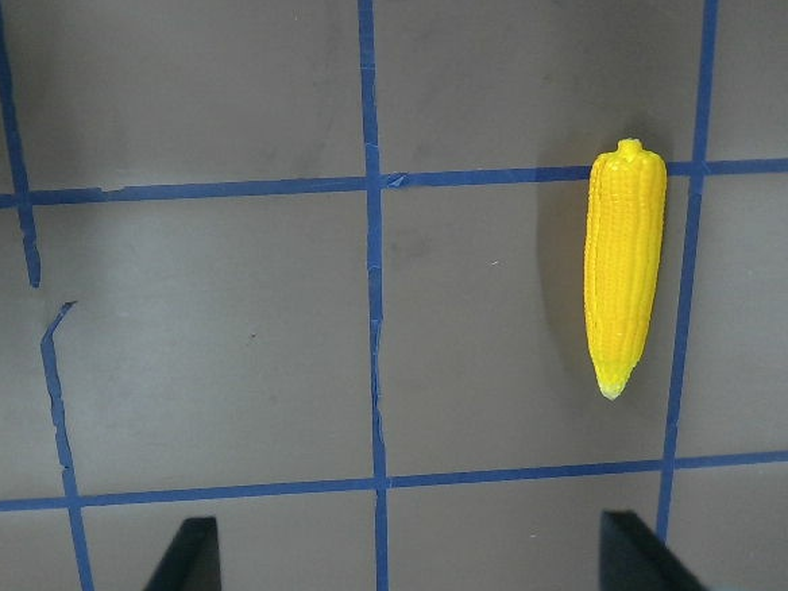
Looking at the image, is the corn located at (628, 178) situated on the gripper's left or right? Right.
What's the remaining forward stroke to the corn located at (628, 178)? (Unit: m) Around 0.264 m.
